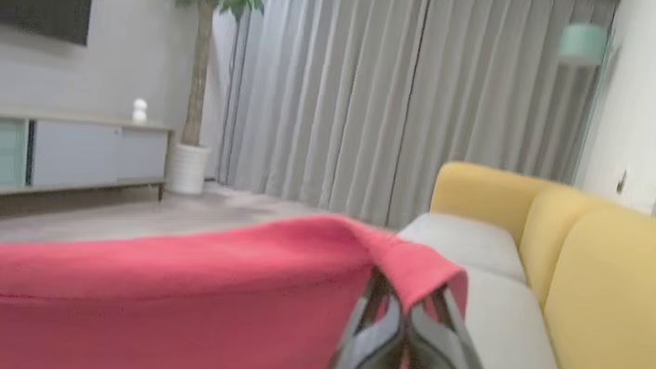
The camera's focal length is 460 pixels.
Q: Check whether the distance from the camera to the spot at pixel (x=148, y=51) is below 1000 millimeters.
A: no
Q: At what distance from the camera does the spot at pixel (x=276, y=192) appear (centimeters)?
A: Somewhere near 406.5 centimeters.
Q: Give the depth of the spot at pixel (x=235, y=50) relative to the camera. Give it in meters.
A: 4.141 meters from the camera.
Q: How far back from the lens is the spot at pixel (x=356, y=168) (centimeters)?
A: It's 381.2 centimeters away.
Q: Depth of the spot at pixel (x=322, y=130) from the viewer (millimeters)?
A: It's 3914 millimeters away.
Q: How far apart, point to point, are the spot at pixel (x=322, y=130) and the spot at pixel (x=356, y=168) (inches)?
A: I get 17.0 inches.
